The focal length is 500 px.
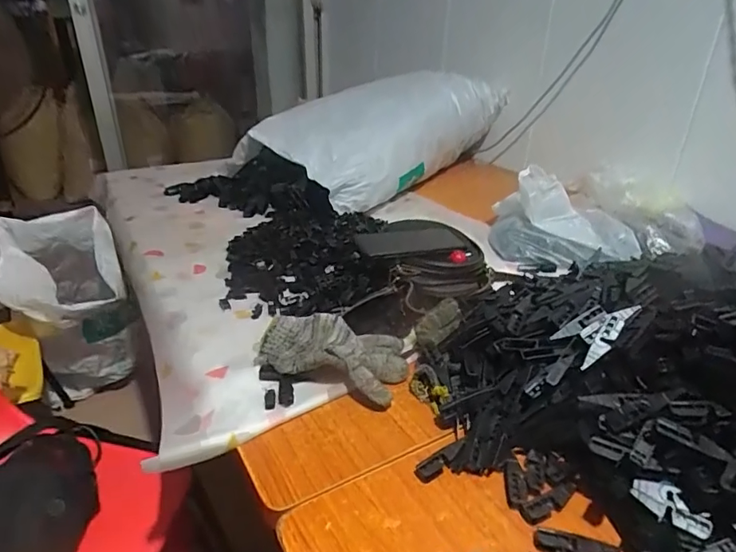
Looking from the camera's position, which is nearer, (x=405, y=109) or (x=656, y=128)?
(x=405, y=109)

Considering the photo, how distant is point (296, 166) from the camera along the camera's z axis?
107.2 centimetres

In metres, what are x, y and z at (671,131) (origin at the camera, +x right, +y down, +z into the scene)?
(0.760, -0.363, 1.257)

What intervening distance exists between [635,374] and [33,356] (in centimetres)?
118.2

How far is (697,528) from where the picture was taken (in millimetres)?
389

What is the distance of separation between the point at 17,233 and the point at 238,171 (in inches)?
20.13

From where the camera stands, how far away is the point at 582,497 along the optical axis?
45.7cm

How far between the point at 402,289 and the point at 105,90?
1770 millimetres

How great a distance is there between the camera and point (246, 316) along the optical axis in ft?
2.334

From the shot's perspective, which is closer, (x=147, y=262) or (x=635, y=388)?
(x=635, y=388)

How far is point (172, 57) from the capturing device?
2392 mm

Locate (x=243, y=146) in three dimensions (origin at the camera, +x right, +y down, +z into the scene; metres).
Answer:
(-0.276, -0.288, 1.114)

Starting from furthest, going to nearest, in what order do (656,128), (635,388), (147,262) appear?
(656,128) > (147,262) > (635,388)

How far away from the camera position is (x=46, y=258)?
1.199 m

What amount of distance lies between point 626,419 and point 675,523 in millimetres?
83

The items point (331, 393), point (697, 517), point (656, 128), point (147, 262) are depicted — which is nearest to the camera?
point (697, 517)

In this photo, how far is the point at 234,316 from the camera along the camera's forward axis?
2.348 ft

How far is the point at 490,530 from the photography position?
432mm

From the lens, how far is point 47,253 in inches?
46.62

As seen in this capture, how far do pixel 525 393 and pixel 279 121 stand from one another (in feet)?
2.638

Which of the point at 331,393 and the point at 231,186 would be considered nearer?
the point at 331,393

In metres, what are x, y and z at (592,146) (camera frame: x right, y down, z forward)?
(0.594, -0.344, 1.329)

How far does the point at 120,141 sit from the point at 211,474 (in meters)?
1.733
